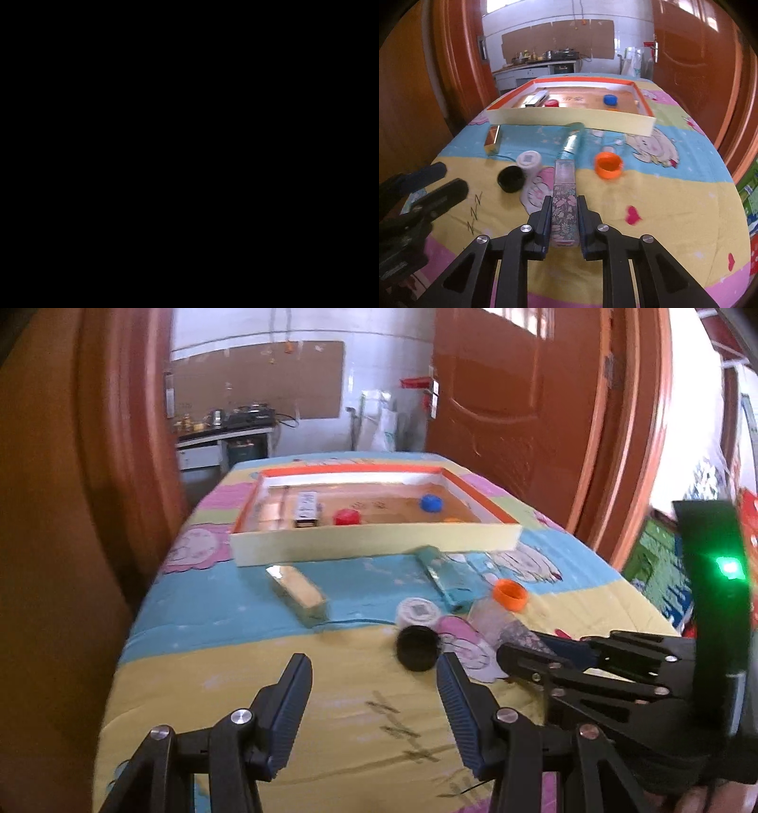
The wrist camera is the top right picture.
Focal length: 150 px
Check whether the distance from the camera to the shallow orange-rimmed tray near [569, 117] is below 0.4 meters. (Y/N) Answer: Y
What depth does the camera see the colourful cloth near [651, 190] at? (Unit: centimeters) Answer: 13 centimeters
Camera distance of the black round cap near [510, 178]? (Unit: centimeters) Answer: 15 centimeters
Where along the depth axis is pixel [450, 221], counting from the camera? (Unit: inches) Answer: 5 inches
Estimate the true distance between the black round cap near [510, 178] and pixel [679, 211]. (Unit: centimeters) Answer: 18 centimeters
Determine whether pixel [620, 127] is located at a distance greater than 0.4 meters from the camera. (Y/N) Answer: N
